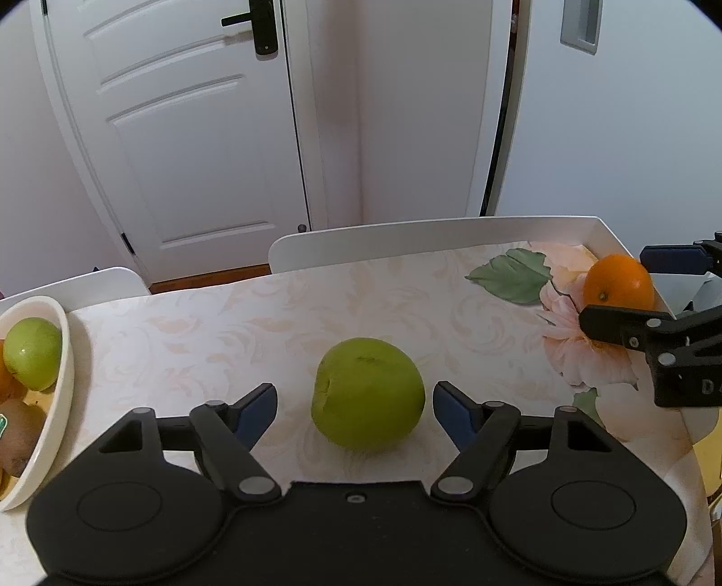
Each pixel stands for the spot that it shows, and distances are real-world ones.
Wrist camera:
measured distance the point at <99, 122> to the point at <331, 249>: 1124 millimetres
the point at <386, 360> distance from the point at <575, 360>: 140 millimetres
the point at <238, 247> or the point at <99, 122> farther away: the point at <238, 247>
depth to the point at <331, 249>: 227 millimetres
